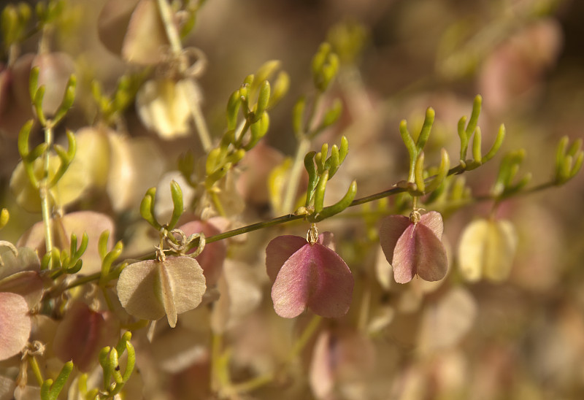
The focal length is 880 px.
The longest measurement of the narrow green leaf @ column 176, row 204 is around 1.1 cm.
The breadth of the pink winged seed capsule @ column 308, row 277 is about 2.4 cm.
